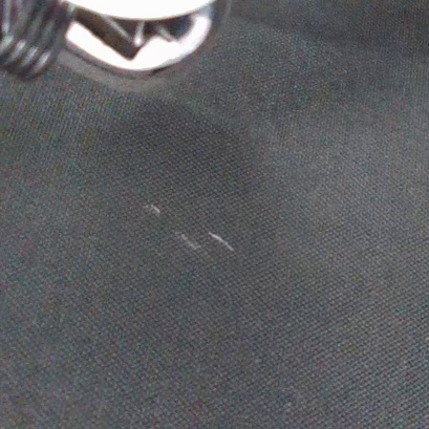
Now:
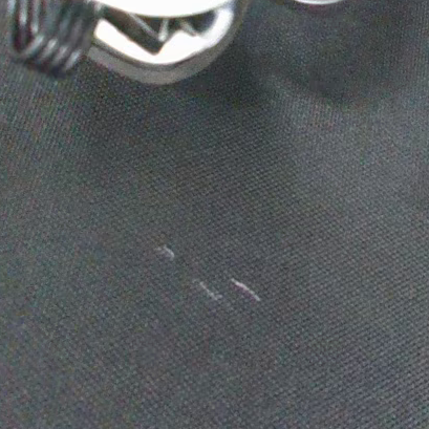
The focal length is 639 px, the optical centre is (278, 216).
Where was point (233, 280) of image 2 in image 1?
[210, 233]
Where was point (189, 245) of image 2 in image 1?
[172, 204]
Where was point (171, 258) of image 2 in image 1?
[157, 214]
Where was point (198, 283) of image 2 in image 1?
[180, 235]
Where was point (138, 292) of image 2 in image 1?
[129, 242]
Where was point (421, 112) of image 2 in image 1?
[377, 91]
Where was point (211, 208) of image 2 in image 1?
[192, 172]
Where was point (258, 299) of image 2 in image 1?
[231, 249]
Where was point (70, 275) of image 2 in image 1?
[71, 227]
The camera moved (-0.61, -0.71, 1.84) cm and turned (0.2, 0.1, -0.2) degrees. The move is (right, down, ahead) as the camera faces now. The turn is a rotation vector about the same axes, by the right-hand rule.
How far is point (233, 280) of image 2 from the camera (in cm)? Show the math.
In image 1: (210, 233)
Lens distortion: small
Corrected for the turn = (210, 233) rotated by (-0.2, -0.1, 0.2) degrees = (209, 235)
Shift in y = 235 - 280 = -45 px
Pixels from centre = 235 - 216 = 19 px
Depth = (focal length · move down - pixels from centre · move ahead) / shift = (639 · (-0.71) - 19 · 1.84) / (-45) = (-453.69 - 34.96) / (-45) = -488.65 / (-45) = 10.9 cm
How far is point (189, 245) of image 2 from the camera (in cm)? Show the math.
In image 1: (172, 204)
Lens distortion: small
Corrected for the turn = (172, 204) rotated by (-0.2, -0.1, 0.2) degrees = (171, 206)
Shift in y = 206 - 245 = -39 px
Pixels from centre = 206 - 216 = -10 px
Depth = (focal length · move down - pixels from centre · move ahead) / shift = (639 · (-0.71) - (-10) · 1.84) / (-39) = (-453.69 - (-18.4)) / (-39) = -435.29 / (-39) = 11.2 cm
